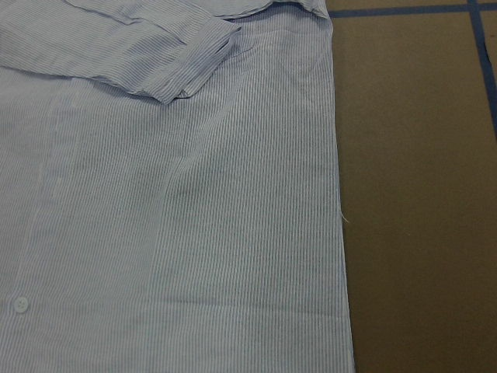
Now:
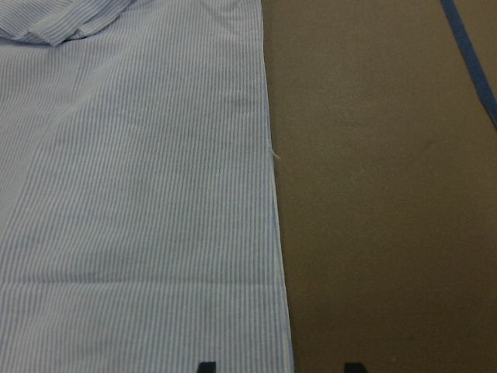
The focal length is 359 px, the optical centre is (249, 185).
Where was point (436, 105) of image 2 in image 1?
[470, 182]
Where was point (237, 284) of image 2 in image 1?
[316, 314]
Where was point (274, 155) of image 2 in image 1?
[343, 217]
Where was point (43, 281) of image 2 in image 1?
[180, 301]
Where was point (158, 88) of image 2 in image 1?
[251, 149]
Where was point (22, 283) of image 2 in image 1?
[167, 302]
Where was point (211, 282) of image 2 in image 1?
[298, 311]
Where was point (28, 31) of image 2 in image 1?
[143, 90]
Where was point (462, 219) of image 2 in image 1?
[478, 279]
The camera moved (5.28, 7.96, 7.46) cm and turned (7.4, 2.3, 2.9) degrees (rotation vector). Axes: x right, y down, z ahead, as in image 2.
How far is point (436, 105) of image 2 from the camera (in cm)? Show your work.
In image 1: (470, 182)
Lens distortion: small
With the camera's turn undone = (470, 182) rotated by (-7.4, -2.3, -2.9) degrees = (452, 217)
Shift in y = 217 − 105 = 112 px
Pixels from centre = 217 − 185 = 32 px
Depth = (focal length × move down − pixels from centre × move ahead) / shift = (359 × 7.96 − 32 × 7.46) / 112 = (2857.64 − 238.72) / 112 = 2618.92 / 112 = 23.4 cm
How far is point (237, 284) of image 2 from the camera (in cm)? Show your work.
In image 1: (316, 314)
Lens distortion: small
With the camera's turn undone = (316, 314) rotated by (-7.4, -2.3, -2.9) degrees = (312, 365)
Shift in y = 365 − 284 = 81 px
Pixels from centre = 365 − 185 = 180 px
Depth = (focal length × move down − pixels from centre × move ahead) / shift = (359 × 7.96 − 180 × 7.46) / 81 = (2857.64 − 1342.8) / 81 = 1514.84 / 81 = 18.7 cm
